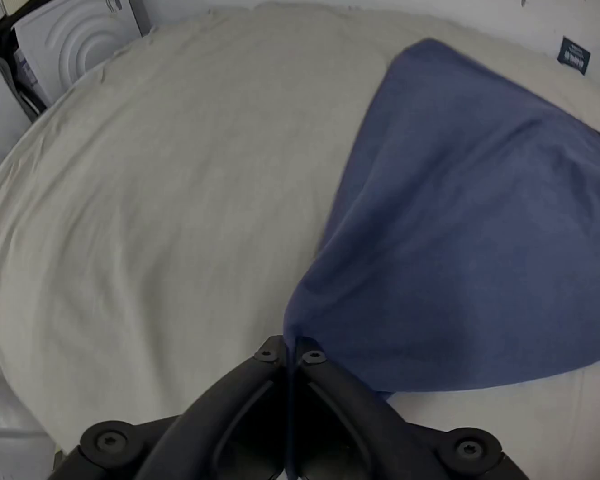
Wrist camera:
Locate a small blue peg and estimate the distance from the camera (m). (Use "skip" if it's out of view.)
skip

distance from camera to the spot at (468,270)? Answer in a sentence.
From where the picture was taken, the spot at (468,270) is about 0.142 meters away.

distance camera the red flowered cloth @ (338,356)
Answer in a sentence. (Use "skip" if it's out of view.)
skip

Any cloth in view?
Yep

